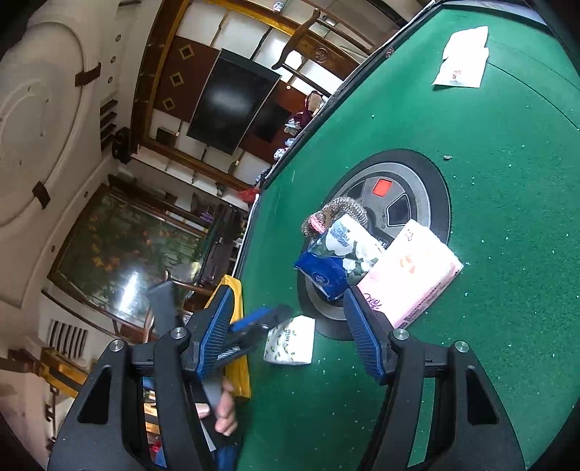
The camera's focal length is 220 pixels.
Prompt: At which pixel can you see a pink pack, and how far away, in centimetres?
Response: (412, 276), 13 cm

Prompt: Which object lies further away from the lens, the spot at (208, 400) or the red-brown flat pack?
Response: Not in this picture

Prompt: The spot at (253, 108) — depth?
Response: 214 cm

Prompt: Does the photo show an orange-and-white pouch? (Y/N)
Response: N

